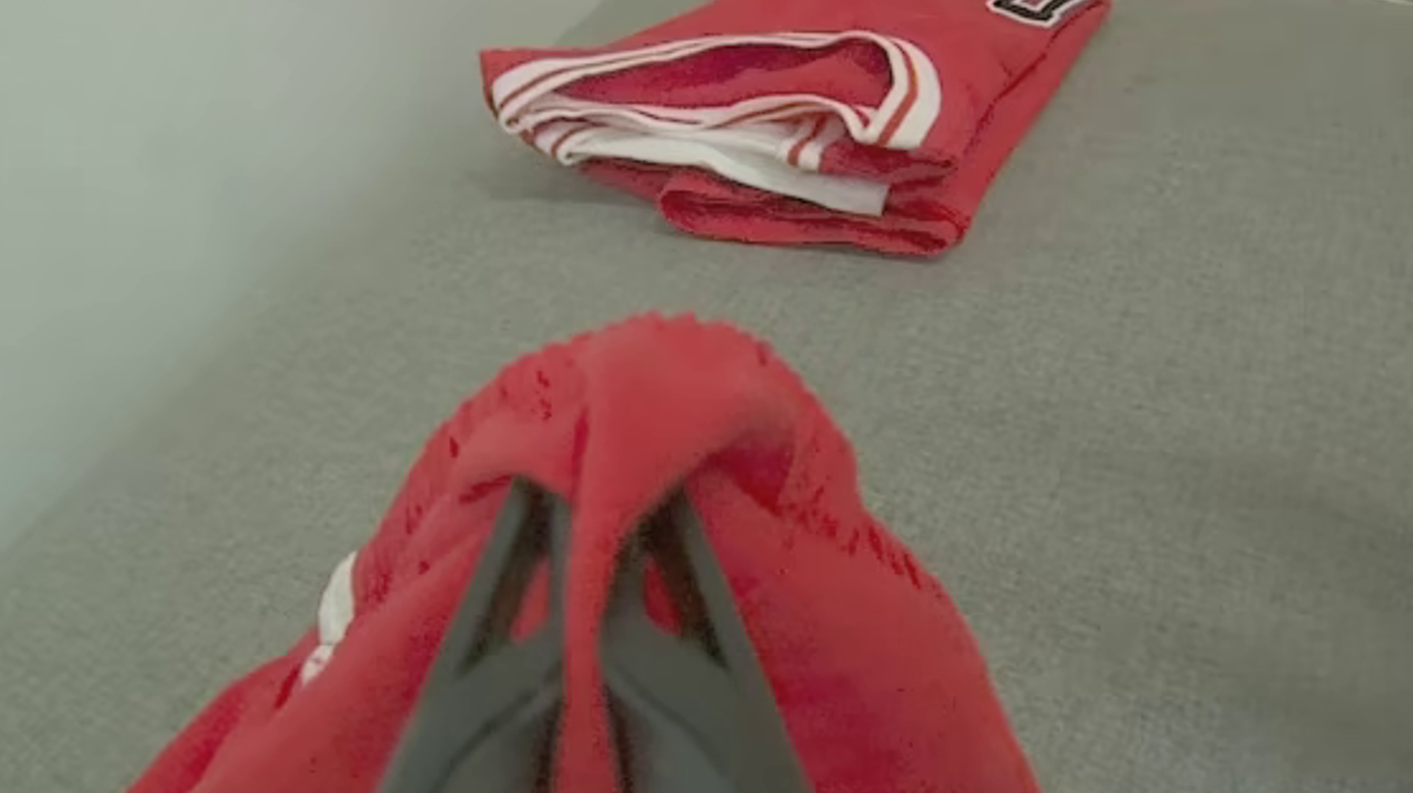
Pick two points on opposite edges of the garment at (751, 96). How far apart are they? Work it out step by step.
True size: about 19.5 cm
Edges: (486, 96), (1050, 96)
Apparent size = 1050 - 486 = 564 px
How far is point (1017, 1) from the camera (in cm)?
44.8
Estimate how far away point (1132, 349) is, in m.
0.332
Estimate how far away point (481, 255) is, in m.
0.422
